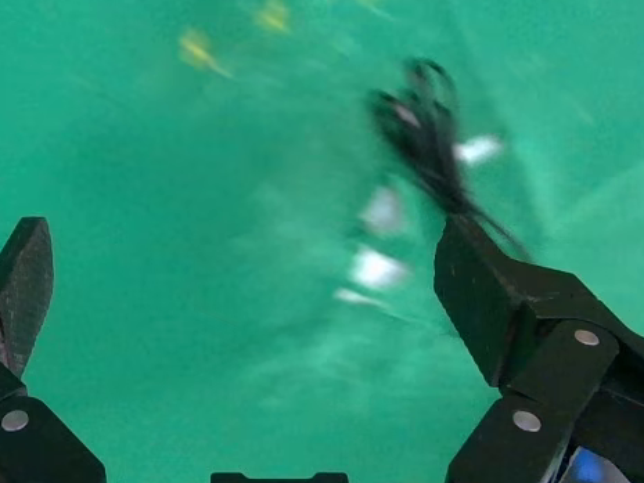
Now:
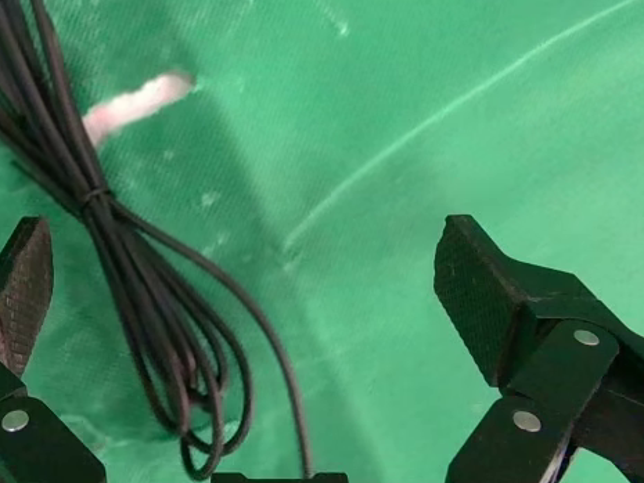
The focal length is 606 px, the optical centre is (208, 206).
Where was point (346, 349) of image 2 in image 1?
hidden
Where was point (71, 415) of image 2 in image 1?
[394, 329]
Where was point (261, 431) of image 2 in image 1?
hidden
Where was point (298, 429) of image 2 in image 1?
hidden
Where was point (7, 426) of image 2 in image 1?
on the gripper
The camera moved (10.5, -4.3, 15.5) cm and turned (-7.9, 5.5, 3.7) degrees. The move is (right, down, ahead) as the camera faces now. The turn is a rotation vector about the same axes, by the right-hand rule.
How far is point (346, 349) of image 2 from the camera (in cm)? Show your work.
Same point in image 1: hidden, so can't triangulate
Depth by eye ≈ 17.7 cm
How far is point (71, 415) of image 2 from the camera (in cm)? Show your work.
Same point in image 1: (394, 329)
Lens distortion: small
Corrected for the turn = (394, 329) rotated by (7.9, -5.5, -3.7) degrees = (334, 232)
Disparity in x = 334 - 71 = 263 px
Pixels from centre = 334 - 208 = 126 px
Depth = (focal length * move right - pixels from centre * move ahead) / disparity = (606 * 10.5 - 126 * 15.5) / 263 = (6363 - 1953) / 263 = 4410 / 263 = 16.8 cm
